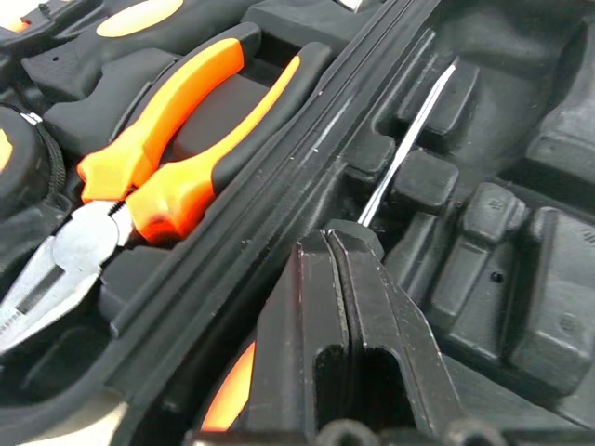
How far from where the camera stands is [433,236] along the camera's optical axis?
108mm

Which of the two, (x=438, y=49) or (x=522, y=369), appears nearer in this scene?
(x=522, y=369)

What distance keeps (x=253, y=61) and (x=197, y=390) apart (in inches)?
4.89

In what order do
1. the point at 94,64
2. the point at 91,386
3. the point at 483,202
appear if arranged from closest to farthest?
the point at 91,386, the point at 483,202, the point at 94,64

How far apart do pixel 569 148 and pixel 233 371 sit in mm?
137

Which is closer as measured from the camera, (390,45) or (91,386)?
(91,386)

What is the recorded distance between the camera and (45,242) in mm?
109

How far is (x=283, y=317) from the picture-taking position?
2.37 inches

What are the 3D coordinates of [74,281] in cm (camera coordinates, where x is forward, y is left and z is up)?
(9.8, 6.1, -1.5)

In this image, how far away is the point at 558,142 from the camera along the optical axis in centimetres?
13.0

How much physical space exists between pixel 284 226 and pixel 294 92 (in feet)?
0.16

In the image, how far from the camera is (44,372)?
99 millimetres

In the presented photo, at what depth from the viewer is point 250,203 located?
10.7cm

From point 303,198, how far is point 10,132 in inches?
3.93

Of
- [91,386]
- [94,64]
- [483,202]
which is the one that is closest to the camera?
[91,386]

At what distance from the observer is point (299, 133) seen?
0.386 feet

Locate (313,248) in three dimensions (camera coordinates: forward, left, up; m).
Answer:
(0.077, -0.003, -0.005)

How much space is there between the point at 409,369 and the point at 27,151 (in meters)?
0.13

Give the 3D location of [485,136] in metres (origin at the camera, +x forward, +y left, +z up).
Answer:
(0.141, -0.073, 0.035)

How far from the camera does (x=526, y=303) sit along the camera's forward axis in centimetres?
9.6

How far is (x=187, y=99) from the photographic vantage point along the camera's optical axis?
126 millimetres

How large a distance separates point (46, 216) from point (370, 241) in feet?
0.35
